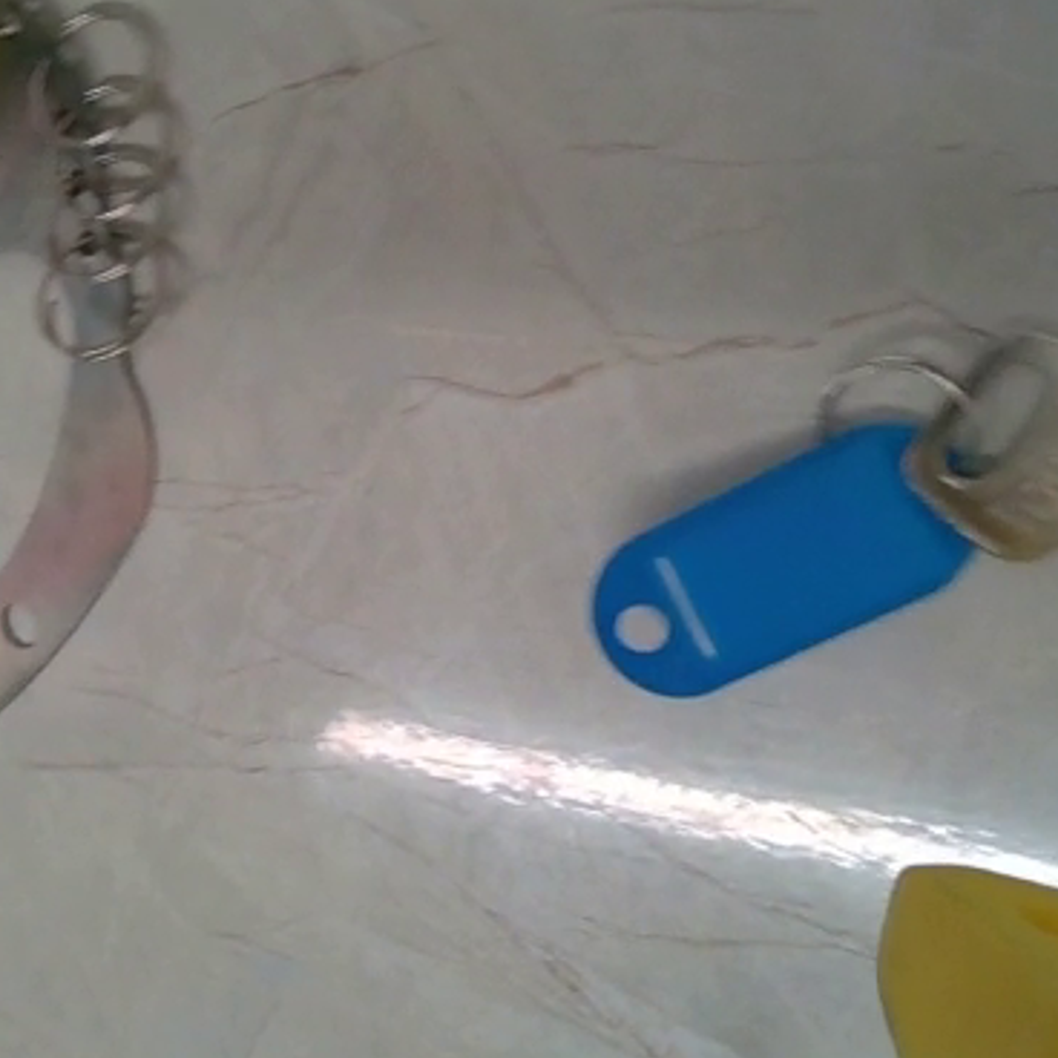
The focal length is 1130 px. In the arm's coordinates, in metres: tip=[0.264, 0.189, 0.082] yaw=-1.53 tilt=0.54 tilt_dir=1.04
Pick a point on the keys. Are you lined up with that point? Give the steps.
Keys: at (792, 564)
Going straight down, the gripper lands at: (633, 698)
Offset right in the image ~ 0.018 m
Offset up in the image ~ 0.018 m
Image right, in the arm's axes = (cos(yaw), sin(yaw)) = (cos(-1.53), sin(-1.53)) = (0.041, -0.999)
Image up, in the arm's axes = (-sin(yaw), cos(yaw)) = (0.999, 0.041)
Move = offset right * image right + offset up * image up = 0.018 * (0.041, -0.999) + 0.018 * (0.999, 0.041) = (0.019, -0.017) m
Goal = tip + move = (0.264, 0.189) + (0.019, -0.017) = (0.283, 0.172) m
Length of the move = sqrt(0.019**2 + (-0.017)**2) = 0.025 m
Lined up (within 0.02 m)? 0.025 >= 0.02, so no
